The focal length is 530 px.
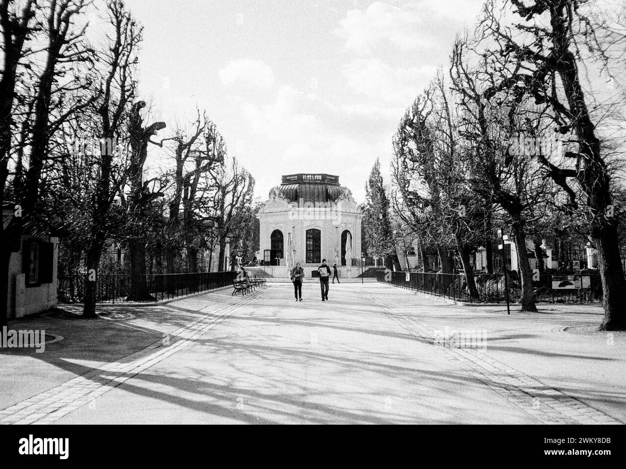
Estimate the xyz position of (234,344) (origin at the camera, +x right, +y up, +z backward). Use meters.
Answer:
(-1.64, -2.30, -11.11)

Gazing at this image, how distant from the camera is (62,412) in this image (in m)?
5.83

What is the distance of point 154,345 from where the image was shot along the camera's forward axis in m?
11.2

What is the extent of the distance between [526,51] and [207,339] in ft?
34.8

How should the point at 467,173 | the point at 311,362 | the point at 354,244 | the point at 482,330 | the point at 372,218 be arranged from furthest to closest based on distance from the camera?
1. the point at 354,244
2. the point at 372,218
3. the point at 467,173
4. the point at 482,330
5. the point at 311,362

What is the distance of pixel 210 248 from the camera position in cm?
3593

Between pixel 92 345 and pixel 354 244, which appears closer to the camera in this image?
pixel 92 345

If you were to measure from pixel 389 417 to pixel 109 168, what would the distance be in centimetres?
1327

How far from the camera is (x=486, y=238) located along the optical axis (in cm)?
2427

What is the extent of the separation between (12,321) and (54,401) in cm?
946

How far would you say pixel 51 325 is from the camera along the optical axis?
14007 millimetres

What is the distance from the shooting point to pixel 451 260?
3186cm

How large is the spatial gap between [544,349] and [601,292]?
546 inches

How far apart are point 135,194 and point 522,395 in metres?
15.0

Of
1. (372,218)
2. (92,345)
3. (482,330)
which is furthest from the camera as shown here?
(372,218)

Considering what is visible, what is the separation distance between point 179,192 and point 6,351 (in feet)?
53.6

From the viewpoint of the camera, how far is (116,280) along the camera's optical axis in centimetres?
2215

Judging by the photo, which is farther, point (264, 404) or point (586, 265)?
point (586, 265)

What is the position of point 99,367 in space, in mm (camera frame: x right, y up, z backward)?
(-3448, -2154, -8597)

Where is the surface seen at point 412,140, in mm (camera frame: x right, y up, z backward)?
(5582, 5289, -29919)

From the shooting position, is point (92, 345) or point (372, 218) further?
point (372, 218)

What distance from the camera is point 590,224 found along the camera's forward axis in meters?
12.2

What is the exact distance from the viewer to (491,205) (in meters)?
16.5
